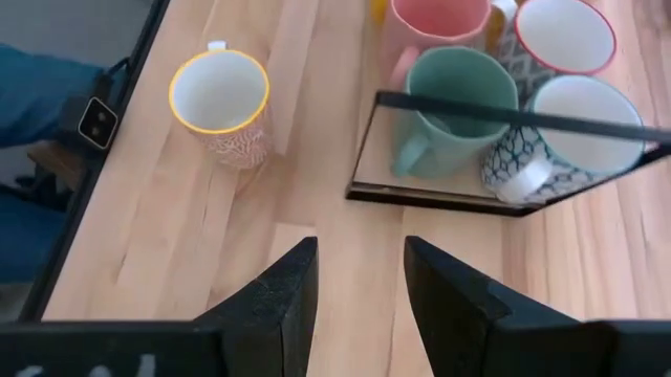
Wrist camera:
Trimming the picture strip by strip from its bottom, does the mug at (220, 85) survive longer than the handle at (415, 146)?
yes

Sweeping a sheet leftward across the whole view, which ends up covered first: the mug or the handle?
the handle

In a horizontally flipped copy of this photo, which side of the mug would the handle be on: right or left?
left

Scanning this photo from top to bottom, which of the handle or the mug do you reach last?
the handle

